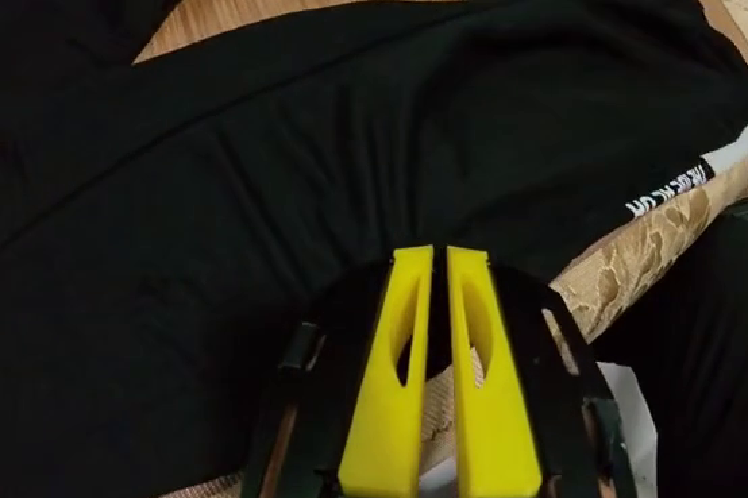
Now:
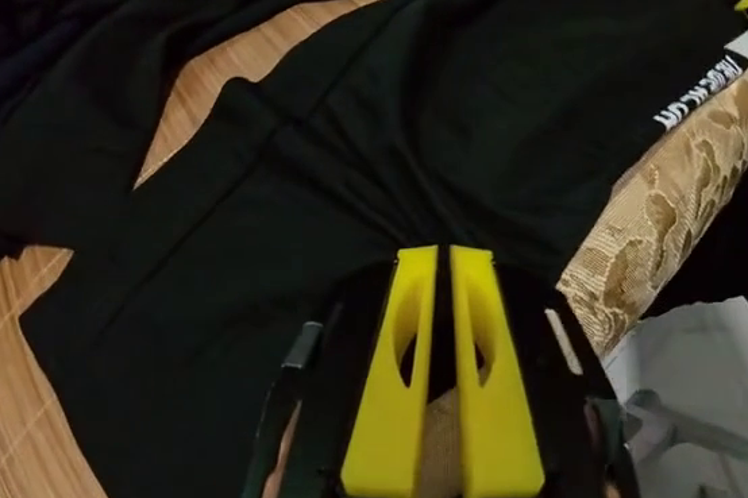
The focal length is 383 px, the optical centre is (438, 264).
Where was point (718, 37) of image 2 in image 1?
[700, 146]
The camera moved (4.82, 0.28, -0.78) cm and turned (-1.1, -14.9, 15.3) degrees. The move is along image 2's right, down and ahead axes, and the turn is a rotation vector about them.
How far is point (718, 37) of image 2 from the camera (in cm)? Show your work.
In image 1: (700, 146)
Lens distortion: too large to triangulate
Estimated depth ≈ 29.9 cm
